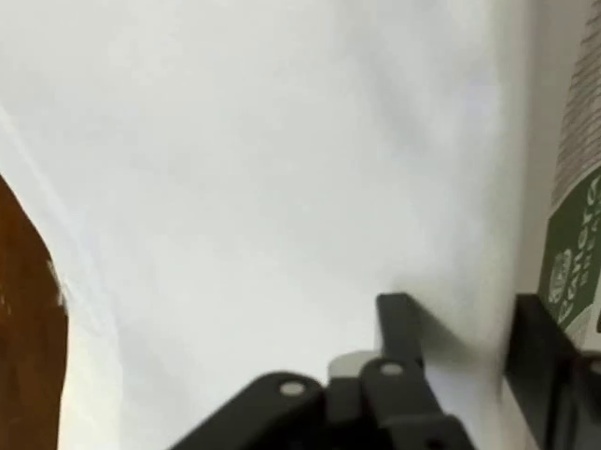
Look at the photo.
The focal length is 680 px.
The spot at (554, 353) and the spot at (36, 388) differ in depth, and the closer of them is the spot at (554, 353).
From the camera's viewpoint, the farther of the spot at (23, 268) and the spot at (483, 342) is the spot at (23, 268).
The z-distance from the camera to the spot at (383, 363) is 13 centimetres.
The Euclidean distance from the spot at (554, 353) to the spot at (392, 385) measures 4 centimetres.
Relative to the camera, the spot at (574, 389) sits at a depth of 12 centimetres.
